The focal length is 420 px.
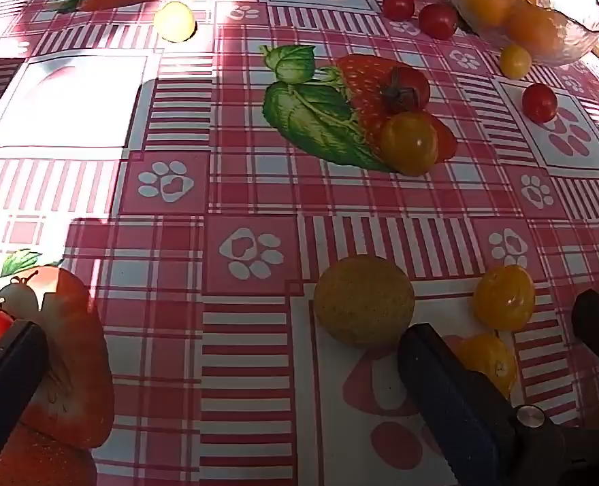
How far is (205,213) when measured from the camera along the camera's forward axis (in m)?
0.13

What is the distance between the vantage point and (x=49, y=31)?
177 millimetres

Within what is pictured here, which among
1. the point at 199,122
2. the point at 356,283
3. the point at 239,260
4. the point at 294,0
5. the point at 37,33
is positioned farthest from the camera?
the point at 294,0

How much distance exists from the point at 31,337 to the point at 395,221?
119 mm

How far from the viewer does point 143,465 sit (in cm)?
9.2

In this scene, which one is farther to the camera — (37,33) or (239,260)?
(37,33)

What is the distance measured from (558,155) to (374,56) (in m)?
0.11

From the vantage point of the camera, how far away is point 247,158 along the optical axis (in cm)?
14.8

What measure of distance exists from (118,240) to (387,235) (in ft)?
0.29

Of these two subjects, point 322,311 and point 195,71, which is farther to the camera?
point 195,71

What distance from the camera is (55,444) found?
89 mm

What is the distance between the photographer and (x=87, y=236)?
0.400 feet

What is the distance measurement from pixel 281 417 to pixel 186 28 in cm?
17.0

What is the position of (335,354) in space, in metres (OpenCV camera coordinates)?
(0.011, 0.032, 0.117)

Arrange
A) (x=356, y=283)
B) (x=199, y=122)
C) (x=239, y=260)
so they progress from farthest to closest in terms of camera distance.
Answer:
(x=199, y=122), (x=239, y=260), (x=356, y=283)

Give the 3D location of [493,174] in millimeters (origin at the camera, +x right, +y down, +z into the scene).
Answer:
(84, -27, 165)

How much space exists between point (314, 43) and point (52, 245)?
0.15 meters

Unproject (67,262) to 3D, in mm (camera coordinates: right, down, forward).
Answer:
(-71, 7, 116)

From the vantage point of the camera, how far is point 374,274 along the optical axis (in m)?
0.11

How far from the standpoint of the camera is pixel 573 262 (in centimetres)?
14.9

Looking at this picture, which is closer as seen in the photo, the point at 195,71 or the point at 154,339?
the point at 154,339

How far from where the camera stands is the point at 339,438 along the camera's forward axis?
0.344 ft
